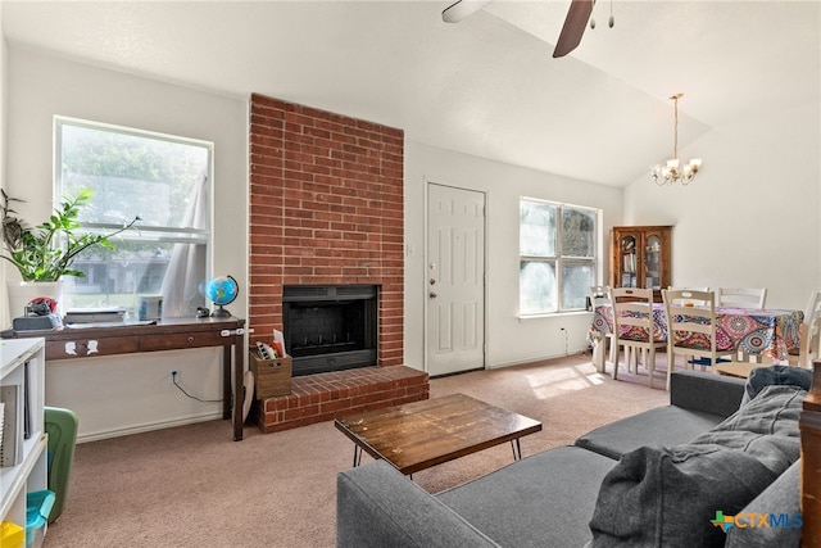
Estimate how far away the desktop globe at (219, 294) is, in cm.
286.5
